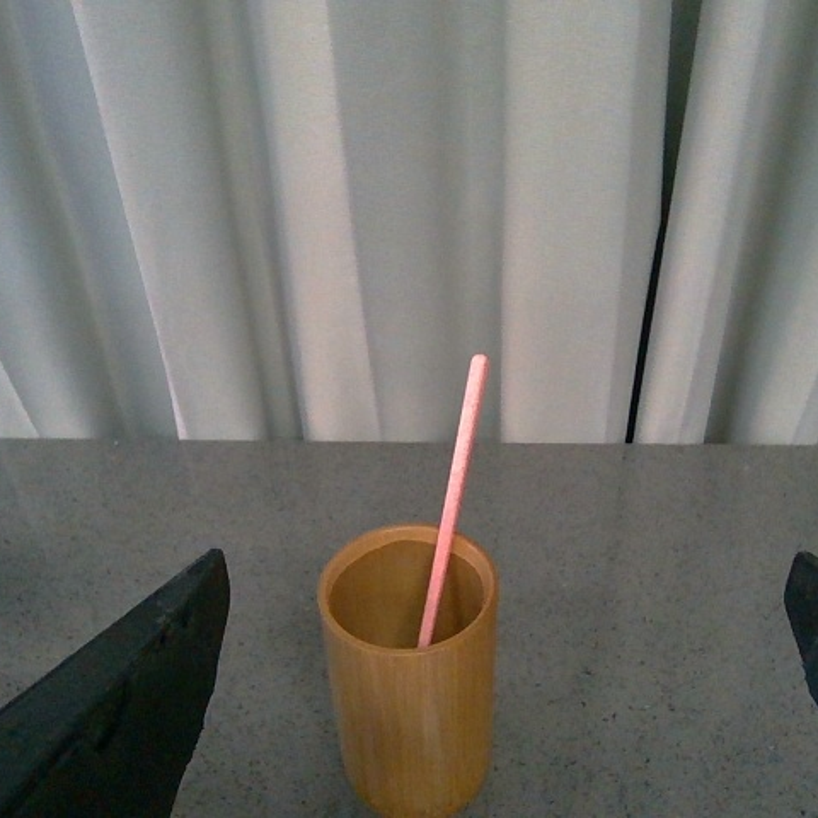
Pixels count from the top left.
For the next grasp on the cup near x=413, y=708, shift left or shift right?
left
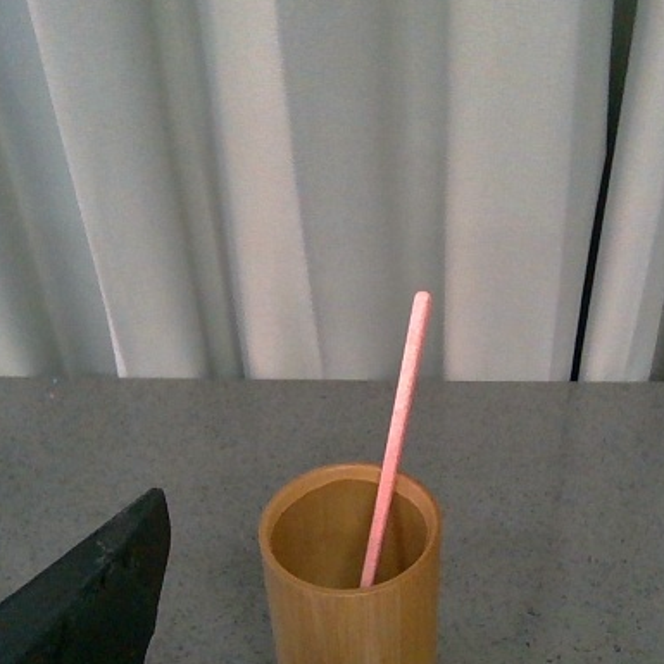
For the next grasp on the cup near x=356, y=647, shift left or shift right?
left
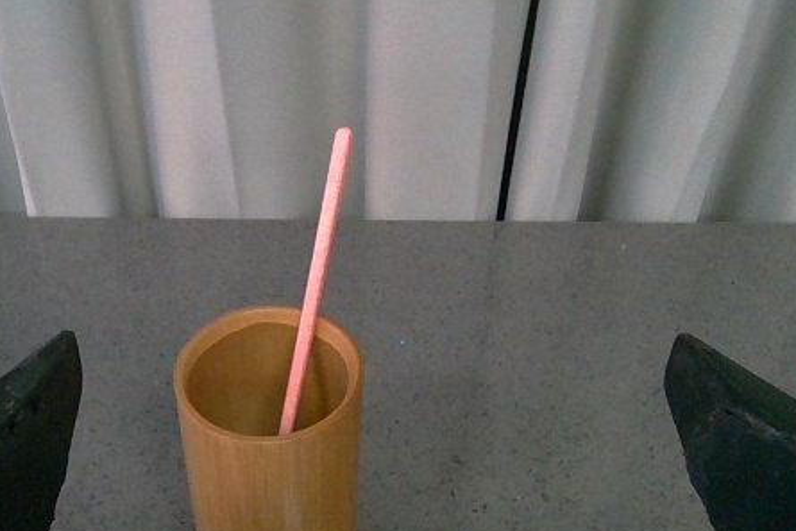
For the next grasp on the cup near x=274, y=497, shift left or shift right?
left
